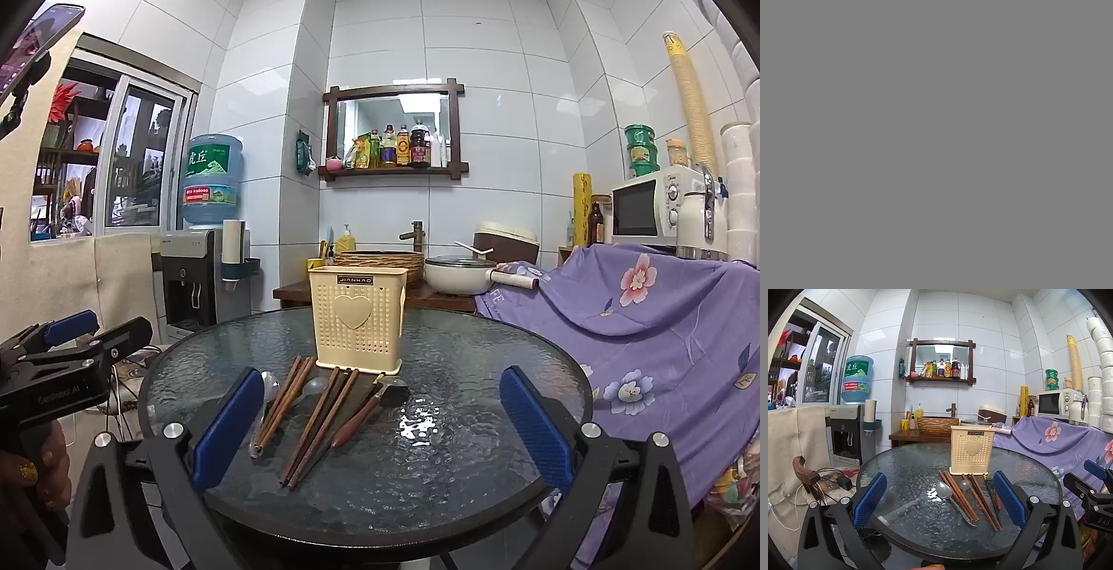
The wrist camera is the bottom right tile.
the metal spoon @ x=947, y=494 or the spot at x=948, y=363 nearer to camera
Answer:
The metal spoon @ x=947, y=494
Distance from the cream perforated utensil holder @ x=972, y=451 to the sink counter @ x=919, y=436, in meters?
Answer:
Approximately 0.706 meters
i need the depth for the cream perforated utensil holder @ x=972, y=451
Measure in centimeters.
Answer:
Approximately 40.8 centimeters
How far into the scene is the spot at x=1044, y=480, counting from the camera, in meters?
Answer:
Approximately 0.344 meters
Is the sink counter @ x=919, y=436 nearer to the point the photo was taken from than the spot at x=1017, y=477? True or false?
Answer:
False
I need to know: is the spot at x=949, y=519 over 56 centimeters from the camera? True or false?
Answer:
False
